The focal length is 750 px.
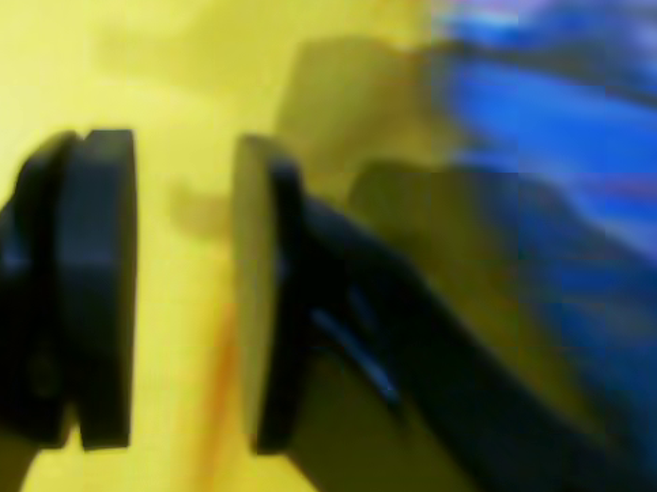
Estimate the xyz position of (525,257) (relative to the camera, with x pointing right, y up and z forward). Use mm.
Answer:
(46, -3, 196)

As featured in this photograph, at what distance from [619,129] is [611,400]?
6.4 centimetres

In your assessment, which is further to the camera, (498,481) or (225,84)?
(225,84)

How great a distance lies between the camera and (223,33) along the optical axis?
205 millimetres

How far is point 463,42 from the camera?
197 mm

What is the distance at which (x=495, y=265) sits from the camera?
197 mm

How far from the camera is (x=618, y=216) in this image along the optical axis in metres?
0.194

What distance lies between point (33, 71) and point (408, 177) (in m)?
0.114

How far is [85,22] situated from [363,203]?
9.7 cm

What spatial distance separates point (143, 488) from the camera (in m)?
0.209

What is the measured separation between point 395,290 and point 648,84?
0.132 m

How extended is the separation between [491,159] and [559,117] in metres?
0.018

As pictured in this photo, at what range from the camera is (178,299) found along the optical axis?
0.207 metres

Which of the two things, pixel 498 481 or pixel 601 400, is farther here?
pixel 601 400

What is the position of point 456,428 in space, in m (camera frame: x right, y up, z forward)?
(0.010, -0.016, 0.068)

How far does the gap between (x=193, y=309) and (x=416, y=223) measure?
64 mm

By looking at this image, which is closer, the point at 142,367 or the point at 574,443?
the point at 574,443

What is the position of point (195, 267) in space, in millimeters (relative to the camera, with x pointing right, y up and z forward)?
(-38, -6, 206)

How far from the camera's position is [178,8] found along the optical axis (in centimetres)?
20.6

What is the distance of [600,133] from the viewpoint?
194 mm

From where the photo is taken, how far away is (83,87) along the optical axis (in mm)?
209
